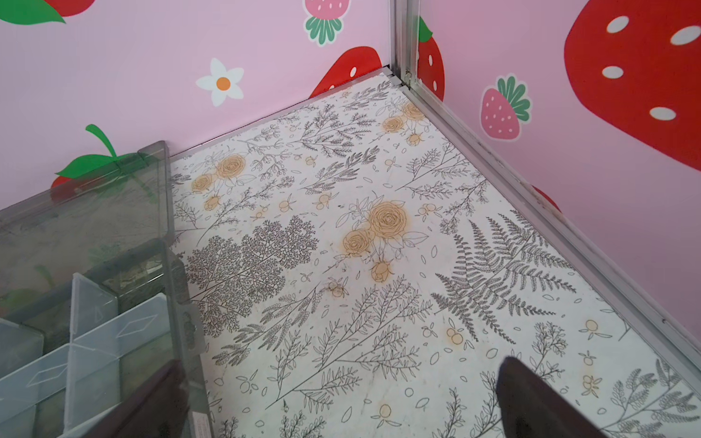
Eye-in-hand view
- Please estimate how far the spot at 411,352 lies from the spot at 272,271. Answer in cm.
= 15.1
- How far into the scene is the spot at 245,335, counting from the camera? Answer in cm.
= 29.7
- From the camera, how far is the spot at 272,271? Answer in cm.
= 32.7
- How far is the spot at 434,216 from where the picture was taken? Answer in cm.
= 33.7
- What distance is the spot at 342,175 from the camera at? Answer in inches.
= 15.1
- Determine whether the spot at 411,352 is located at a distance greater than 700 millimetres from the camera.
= no
